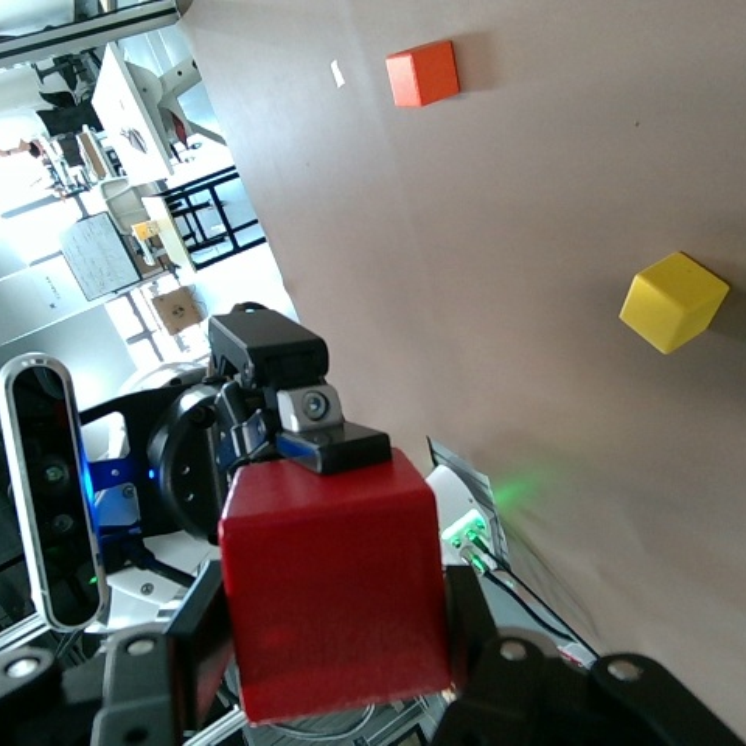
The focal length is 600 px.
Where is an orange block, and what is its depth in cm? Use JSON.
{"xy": [420, 72], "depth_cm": 59.1}
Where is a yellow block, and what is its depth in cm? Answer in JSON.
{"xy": [676, 302], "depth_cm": 43.8}
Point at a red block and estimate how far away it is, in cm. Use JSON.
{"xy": [334, 588], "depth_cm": 13.2}
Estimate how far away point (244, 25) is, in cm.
102.9
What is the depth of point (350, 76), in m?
0.79
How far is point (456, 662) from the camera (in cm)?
12.9
